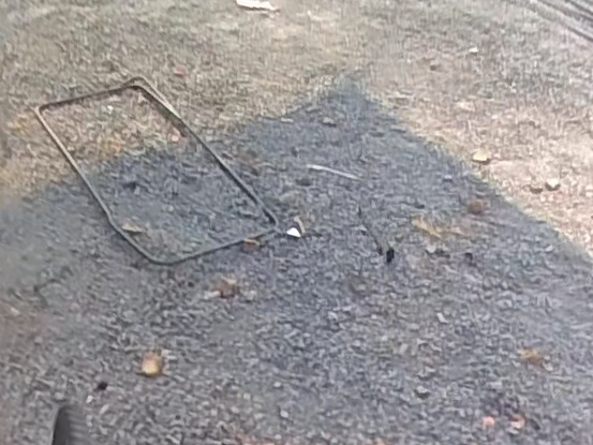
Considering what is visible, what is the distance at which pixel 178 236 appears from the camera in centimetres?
127.7

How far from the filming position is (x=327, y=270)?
4.066ft

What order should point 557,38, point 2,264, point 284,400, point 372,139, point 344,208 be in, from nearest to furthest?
point 284,400 < point 2,264 < point 344,208 < point 372,139 < point 557,38

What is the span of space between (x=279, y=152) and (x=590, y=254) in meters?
0.674

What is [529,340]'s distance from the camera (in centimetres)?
113.8

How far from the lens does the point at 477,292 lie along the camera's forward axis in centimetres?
122.9

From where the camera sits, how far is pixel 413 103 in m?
1.824

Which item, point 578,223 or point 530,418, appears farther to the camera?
point 578,223

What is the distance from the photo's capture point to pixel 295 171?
147.9 centimetres

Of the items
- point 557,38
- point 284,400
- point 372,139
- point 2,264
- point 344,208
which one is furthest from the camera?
point 557,38

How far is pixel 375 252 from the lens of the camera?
1.283 m

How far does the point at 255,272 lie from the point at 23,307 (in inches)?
14.84

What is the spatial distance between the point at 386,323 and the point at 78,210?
598mm

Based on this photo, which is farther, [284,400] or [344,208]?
[344,208]

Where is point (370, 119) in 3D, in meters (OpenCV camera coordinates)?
(0.179, -0.249, 1.680)

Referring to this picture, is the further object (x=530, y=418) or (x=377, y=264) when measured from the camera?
(x=377, y=264)

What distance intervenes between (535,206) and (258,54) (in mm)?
789

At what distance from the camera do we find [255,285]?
119.2 cm

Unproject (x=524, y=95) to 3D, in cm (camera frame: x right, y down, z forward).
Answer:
(63.7, -35.3, 192.0)

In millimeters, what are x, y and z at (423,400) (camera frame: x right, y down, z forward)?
(187, 262, 1025)

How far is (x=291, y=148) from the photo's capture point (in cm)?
154.5

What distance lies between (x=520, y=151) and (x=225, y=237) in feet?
2.590

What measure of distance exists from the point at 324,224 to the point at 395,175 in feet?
0.877
